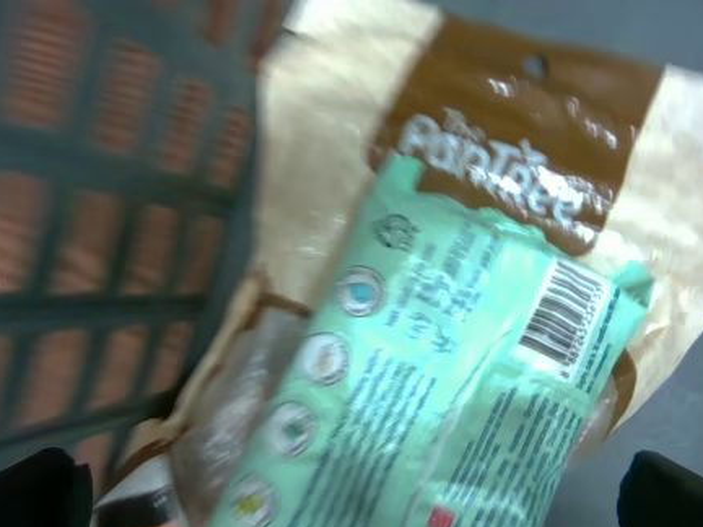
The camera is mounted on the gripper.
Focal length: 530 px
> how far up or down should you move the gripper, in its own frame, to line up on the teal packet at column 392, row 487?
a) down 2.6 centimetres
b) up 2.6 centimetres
a
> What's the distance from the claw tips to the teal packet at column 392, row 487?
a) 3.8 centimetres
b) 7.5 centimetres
a
